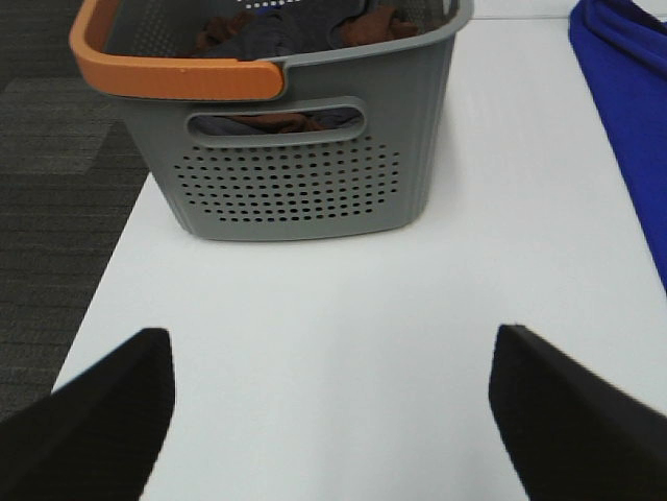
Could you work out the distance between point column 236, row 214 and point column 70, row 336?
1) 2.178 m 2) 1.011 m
2
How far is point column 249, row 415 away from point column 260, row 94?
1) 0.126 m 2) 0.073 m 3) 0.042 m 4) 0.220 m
4
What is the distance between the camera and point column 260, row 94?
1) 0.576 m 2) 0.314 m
2
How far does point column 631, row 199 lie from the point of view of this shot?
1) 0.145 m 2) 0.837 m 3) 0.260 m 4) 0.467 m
4
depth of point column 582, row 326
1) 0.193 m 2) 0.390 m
2
